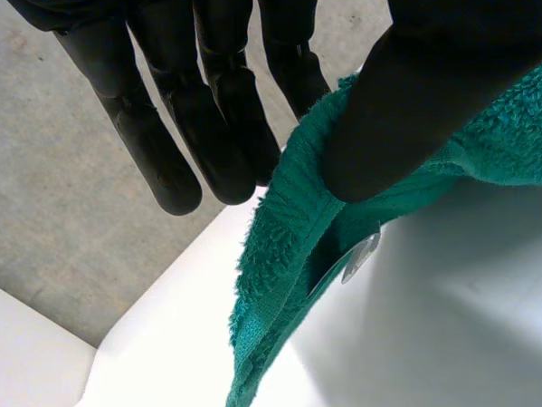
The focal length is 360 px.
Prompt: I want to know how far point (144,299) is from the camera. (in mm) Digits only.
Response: 625

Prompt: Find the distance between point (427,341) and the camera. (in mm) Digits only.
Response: 180

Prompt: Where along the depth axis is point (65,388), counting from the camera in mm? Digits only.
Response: 502

